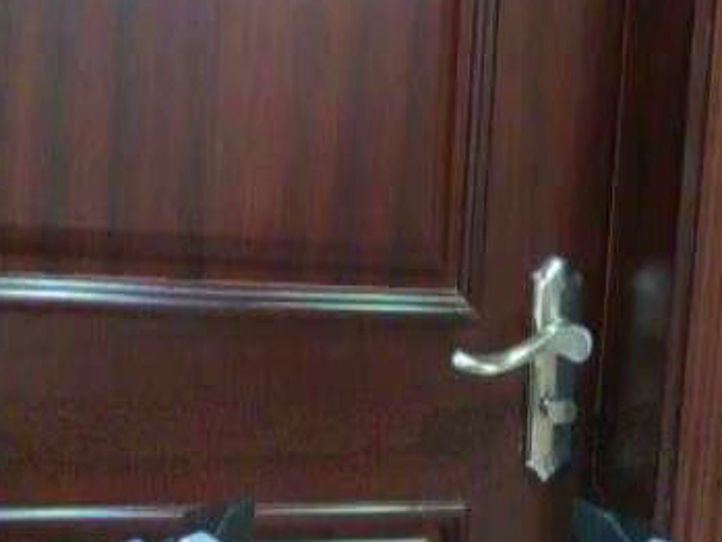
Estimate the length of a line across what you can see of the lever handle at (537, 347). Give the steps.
True size ≈ 11.4 cm
Opposite edges: (451, 360), (592, 339)
Size in the image = sqrt((592 - 451)^2 + (360 - 339)^2) = 143 px
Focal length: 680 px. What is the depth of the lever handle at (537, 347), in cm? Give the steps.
Depth = focal length * true size / size in the image = 680 * 11.4 / 143 = 54.2 cm
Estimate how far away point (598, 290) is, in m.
0.583
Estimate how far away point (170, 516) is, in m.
0.544
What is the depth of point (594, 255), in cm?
58.2
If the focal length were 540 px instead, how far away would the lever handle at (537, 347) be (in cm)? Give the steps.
Depth = focal length * true size / size in the image = 540 * 11.4 / 143 = 43.0 cm
